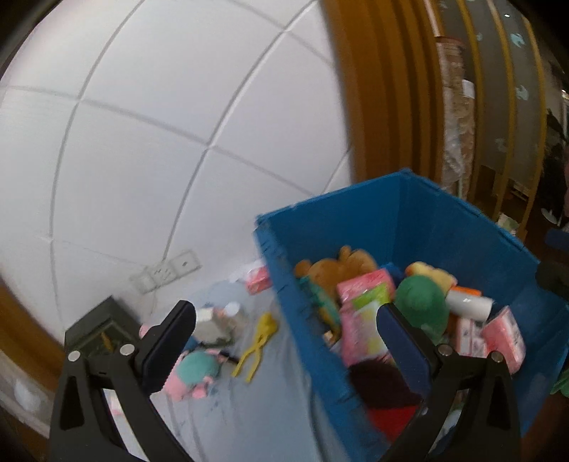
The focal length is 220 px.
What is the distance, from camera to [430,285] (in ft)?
0.867

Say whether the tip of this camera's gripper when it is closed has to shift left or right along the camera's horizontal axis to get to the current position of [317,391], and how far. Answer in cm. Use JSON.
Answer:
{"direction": "right", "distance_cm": 3.6}

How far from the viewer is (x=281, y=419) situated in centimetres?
36.5

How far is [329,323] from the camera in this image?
385mm

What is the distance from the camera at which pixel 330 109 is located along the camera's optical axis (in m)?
0.608

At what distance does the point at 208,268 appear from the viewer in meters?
0.705

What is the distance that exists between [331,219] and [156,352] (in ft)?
1.553

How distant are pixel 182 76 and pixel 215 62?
0.092 meters

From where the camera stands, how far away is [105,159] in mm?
404

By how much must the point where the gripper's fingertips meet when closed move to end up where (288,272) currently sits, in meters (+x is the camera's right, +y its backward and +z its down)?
(0.008, -0.174, 0.010)

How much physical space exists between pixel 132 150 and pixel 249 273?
0.503 m

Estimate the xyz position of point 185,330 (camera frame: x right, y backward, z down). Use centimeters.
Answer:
(-4.8, -9.4, 4.4)

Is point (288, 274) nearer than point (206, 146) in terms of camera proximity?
Yes

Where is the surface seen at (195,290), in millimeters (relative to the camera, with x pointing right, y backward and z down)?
(-313, -723, 178)

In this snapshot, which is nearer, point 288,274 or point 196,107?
point 288,274

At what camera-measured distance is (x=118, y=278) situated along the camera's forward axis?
56.9 centimetres

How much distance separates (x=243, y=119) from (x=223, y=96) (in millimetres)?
89

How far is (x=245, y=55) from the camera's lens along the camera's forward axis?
1.391ft

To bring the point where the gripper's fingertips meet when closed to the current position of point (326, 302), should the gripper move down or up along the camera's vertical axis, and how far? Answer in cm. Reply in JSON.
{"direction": "down", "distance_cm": 7.7}

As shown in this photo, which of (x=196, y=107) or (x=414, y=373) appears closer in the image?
(x=414, y=373)

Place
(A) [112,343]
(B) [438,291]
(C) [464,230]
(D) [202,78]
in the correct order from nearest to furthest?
1. (B) [438,291]
2. (C) [464,230]
3. (D) [202,78]
4. (A) [112,343]

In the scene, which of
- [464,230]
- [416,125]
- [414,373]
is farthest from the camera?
[416,125]

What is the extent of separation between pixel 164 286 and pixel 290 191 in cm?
53.7

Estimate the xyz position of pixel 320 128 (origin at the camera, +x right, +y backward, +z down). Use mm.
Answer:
(120, -630, -360)

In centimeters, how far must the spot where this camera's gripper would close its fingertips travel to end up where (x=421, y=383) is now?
9.2

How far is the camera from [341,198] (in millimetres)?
484

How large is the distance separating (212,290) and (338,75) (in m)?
0.852
